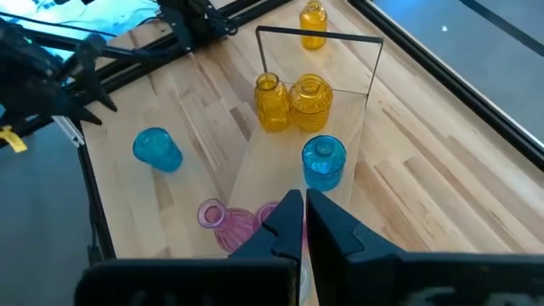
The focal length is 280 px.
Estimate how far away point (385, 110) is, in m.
0.561
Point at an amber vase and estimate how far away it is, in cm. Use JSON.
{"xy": [310, 92], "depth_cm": 43.1}
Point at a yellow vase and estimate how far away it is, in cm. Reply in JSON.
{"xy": [270, 90], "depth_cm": 43.6}
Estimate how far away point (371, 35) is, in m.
0.650
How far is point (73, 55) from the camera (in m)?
0.378
